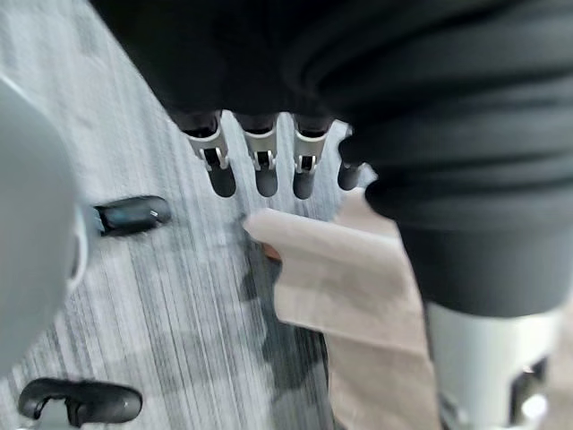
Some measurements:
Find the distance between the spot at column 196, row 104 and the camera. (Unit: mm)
I'd estimate 89 millimeters.
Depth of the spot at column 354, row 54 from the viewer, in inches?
The spot at column 354, row 54 sits about 2.1 inches away.
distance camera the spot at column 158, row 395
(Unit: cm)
About 54.0 centimeters from the camera.
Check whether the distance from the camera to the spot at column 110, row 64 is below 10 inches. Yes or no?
No.
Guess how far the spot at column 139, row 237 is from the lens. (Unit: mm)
It's roughly 538 millimeters from the lens.
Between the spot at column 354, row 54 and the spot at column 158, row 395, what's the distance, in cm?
Best guess: 67.7 centimeters.
